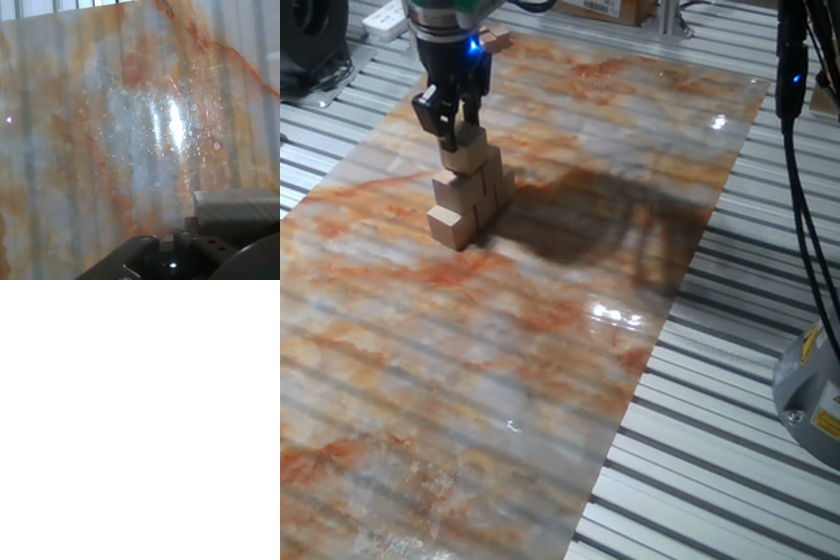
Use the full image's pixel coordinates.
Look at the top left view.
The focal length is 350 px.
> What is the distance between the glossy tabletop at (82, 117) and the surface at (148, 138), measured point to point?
79 millimetres
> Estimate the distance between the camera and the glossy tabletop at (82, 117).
409 millimetres
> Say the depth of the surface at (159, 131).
397 millimetres
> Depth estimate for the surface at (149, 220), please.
391 millimetres
